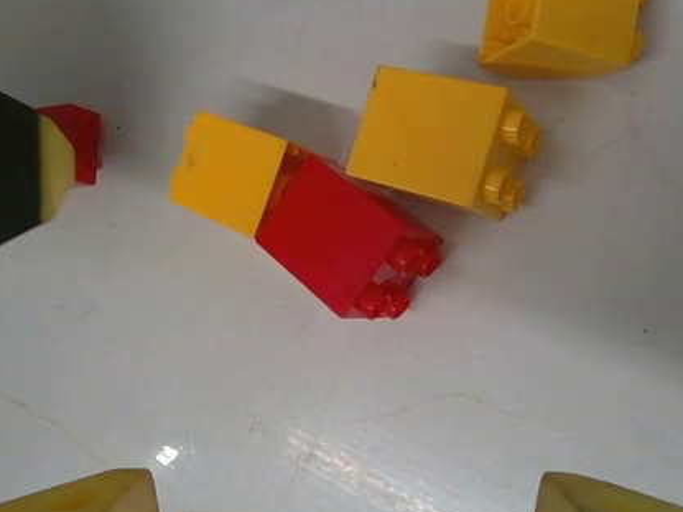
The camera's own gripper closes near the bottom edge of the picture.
- TCP aim correction toward the smooth-sided yellow brick near 441,139: Right by 25 millimeters, up by 27 millimeters.
- gripper advance needed to reach the smooth-sided yellow brick near 441,139: 98 millimeters.
